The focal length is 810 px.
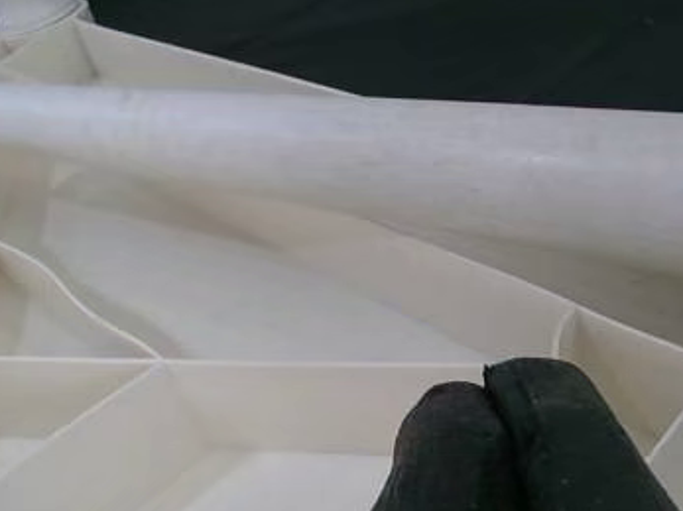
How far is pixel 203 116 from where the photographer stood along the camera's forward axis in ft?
0.81

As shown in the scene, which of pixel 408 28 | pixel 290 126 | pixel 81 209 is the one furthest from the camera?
pixel 408 28

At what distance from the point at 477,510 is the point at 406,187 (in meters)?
0.14

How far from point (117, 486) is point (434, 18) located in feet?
1.05

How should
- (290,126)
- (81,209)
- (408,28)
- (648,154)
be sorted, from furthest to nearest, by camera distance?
(408,28) → (81,209) → (290,126) → (648,154)

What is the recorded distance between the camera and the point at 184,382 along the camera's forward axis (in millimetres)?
201

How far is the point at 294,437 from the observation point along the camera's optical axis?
198 millimetres

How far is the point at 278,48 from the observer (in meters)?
0.46

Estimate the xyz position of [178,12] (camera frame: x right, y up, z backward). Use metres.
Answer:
(-0.103, 0.155, -0.541)

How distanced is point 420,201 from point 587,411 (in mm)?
125

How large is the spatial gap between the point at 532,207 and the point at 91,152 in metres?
0.17

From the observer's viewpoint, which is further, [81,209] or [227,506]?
[81,209]

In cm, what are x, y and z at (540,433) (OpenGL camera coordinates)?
(1.9, -1.7, -7.4)

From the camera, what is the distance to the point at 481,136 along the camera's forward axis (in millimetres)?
187

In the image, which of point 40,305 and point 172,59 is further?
point 172,59

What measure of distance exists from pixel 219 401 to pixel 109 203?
0.484 feet

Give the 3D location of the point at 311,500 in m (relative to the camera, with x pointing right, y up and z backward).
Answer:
(-0.007, -0.058, -0.187)

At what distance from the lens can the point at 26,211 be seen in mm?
338

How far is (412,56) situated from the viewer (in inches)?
16.09

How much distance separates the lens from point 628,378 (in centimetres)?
17.6

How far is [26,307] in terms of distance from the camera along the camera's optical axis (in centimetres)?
28.3

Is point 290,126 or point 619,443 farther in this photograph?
point 290,126

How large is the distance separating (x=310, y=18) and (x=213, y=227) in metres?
0.23
